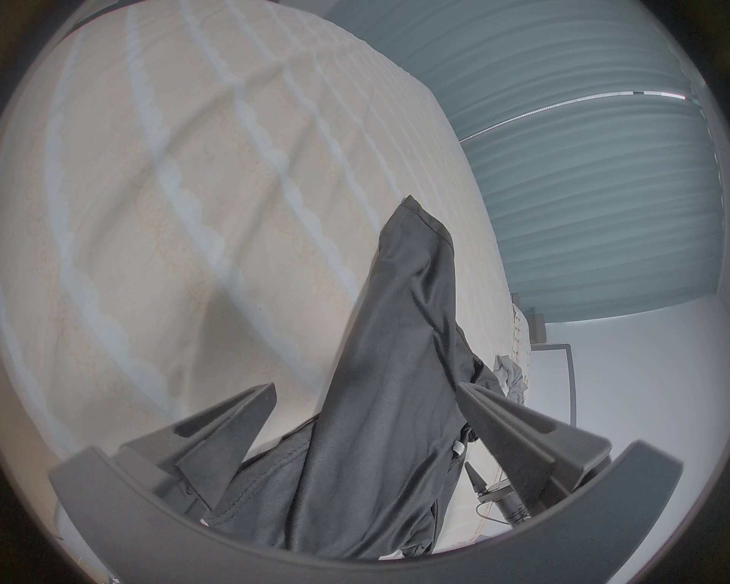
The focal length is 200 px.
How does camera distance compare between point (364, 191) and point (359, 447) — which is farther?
point (364, 191)

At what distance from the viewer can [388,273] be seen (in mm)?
186

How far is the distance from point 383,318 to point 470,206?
62.7 cm

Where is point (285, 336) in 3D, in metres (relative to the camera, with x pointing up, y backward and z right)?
(-0.030, -0.125, -0.052)

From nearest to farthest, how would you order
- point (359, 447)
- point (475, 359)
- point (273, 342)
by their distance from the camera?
1. point (273, 342)
2. point (359, 447)
3. point (475, 359)

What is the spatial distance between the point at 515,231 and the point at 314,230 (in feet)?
5.348

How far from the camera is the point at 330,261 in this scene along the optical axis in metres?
0.159

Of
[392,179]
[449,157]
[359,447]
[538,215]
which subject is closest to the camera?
[359,447]

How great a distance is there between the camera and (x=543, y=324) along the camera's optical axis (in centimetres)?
139.4

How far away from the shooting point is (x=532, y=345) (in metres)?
1.306

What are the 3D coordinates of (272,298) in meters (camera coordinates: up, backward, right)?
(-0.005, -0.122, -0.059)

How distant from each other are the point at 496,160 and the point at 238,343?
161.1 centimetres

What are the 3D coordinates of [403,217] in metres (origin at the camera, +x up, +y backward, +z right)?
(0.093, -0.237, 0.051)

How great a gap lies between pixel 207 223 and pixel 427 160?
16.88 inches

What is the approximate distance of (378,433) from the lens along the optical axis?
0.163 m

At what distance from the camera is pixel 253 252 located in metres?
0.115

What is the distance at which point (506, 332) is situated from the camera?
84.2 cm

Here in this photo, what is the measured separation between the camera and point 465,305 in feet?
1.266

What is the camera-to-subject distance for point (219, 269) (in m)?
0.099

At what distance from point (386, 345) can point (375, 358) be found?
0.064 ft

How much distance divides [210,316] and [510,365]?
0.809 m

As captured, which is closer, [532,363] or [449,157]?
[449,157]
